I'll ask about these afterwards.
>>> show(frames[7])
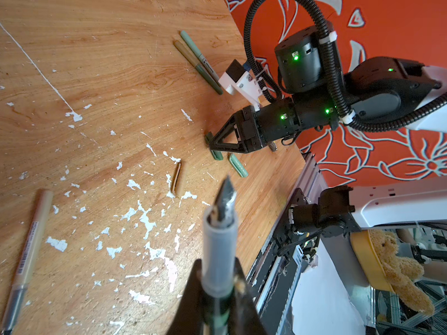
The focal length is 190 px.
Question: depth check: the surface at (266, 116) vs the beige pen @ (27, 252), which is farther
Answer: The surface at (266, 116)

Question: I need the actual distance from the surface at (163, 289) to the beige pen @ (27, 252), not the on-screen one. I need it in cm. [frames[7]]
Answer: 15.4 cm

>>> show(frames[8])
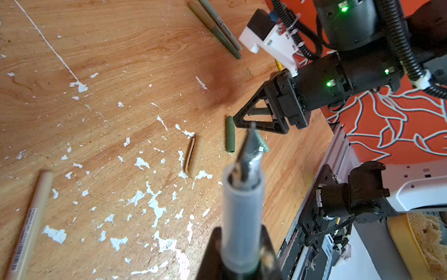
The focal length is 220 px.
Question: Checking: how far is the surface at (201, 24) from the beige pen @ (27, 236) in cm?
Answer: 37.2 cm

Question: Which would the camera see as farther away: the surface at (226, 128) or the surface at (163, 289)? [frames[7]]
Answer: The surface at (226, 128)

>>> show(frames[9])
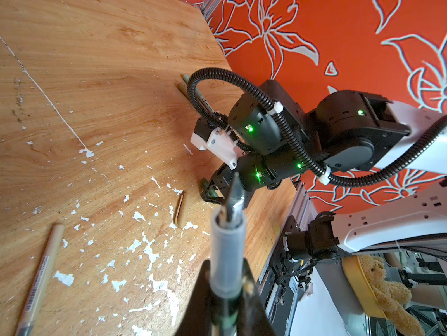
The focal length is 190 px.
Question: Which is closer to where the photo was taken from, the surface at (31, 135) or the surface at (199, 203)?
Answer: The surface at (31, 135)

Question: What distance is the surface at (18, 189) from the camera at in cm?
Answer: 19.8 cm

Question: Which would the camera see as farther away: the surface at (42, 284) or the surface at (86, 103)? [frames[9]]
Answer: The surface at (86, 103)

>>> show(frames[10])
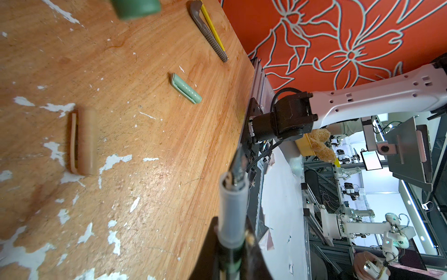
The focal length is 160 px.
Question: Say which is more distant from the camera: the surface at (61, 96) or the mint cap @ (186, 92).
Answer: The mint cap @ (186, 92)

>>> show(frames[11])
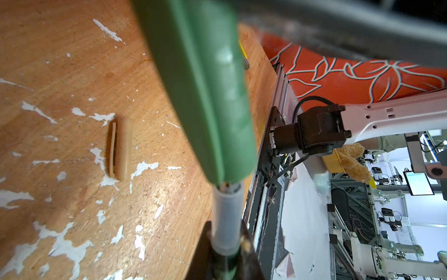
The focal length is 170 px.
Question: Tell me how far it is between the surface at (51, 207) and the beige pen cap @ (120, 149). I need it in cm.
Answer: 6.0 cm

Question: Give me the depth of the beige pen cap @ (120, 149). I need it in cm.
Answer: 16.0 cm

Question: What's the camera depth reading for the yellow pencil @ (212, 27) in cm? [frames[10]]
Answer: 35.7 cm

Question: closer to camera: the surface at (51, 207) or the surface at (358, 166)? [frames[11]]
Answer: The surface at (51, 207)

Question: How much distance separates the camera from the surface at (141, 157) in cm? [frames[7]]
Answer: 27.3 cm

